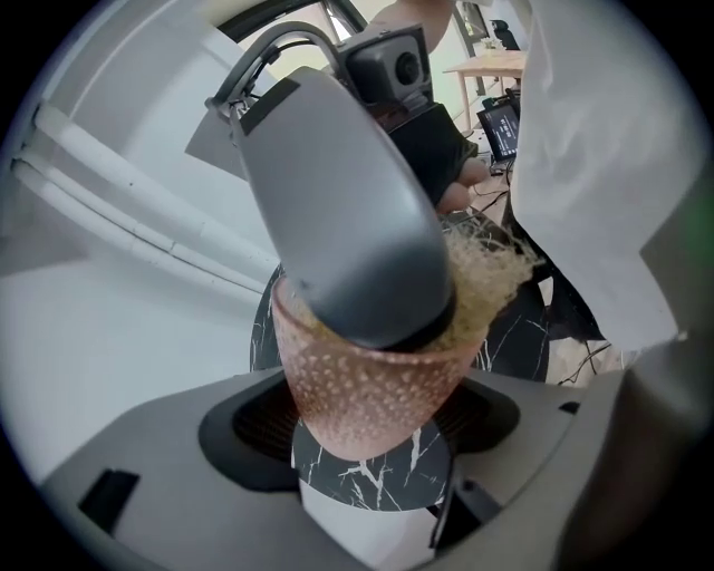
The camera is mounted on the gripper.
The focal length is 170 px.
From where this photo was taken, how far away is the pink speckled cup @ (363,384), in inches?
Roughly 1.9 in.
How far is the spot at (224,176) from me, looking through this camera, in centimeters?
Estimated at 51.6 cm.
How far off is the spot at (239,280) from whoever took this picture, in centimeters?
I'd estimate 63.0 cm.
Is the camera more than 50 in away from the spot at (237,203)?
No
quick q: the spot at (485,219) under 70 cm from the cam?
Yes
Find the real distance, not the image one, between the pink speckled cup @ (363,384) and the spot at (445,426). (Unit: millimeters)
Roughly 62 mm.
